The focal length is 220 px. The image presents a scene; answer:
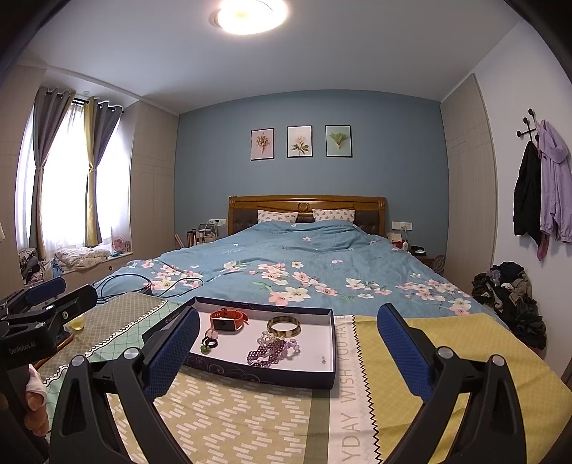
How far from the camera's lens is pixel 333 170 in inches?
92.73

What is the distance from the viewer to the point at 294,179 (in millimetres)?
2464

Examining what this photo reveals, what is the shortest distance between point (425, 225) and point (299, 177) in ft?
5.27

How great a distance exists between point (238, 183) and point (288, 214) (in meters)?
0.81

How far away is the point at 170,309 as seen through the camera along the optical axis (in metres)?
0.44

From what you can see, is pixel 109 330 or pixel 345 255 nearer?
pixel 109 330

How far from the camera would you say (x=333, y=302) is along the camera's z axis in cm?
67.5

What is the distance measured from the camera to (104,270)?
1.70 metres

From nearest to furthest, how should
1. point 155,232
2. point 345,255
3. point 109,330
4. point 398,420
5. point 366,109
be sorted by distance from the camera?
1. point 398,420
2. point 109,330
3. point 345,255
4. point 366,109
5. point 155,232

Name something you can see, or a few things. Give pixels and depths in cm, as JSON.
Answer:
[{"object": "tray", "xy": [257, 373], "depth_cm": 24.8}, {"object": "tiny earring", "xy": [323, 358], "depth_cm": 30.6}, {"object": "watch", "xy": [228, 321], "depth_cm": 37.6}]

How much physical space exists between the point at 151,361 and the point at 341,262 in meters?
1.23

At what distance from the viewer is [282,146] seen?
241.9 centimetres

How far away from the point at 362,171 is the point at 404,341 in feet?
8.26

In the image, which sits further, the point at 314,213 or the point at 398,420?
the point at 314,213

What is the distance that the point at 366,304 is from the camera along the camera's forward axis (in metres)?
0.66

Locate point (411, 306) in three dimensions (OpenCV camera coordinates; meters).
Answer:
(0.410, 0.197, 0.624)

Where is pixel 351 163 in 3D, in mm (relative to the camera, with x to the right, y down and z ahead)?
(728, -955, 2298)

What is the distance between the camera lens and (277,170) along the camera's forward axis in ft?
8.15
